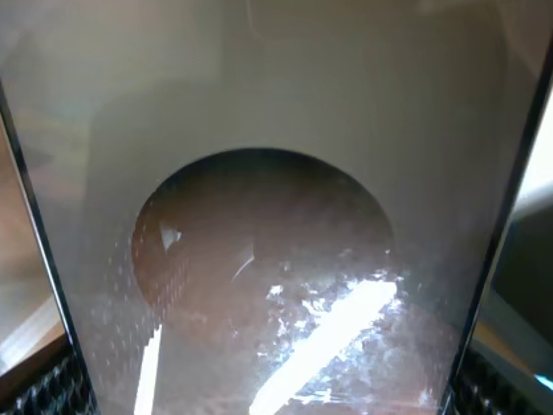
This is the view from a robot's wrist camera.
(1) Please tell me the depth of point (314,378) as seen from the camera. Answer in cm.
Solution: About 9.0 cm
(2) how about point (90,353), is it farther than 20 cm from the camera
(yes/no)
Solution: No
(3) In the actual world, point (432,381) is how far from point (284,113)? Answer in cm.
Solution: About 6.4 cm
(4) Is point (432,349) farther from the camera than point (284,113)? (yes/no)
Solution: Yes
(5) If you stretched a string from point (432,349) straight to point (314,378), how long would it be? Answer in cm.
Solution: About 2.5 cm
(6) I need to know: is point (430,239) over 4.5 cm from the camera? (yes/no)
Solution: Yes
(7) Can you estimate how far point (430,239) is from point (215,93)? Answer in cm.
Solution: About 4.2 cm
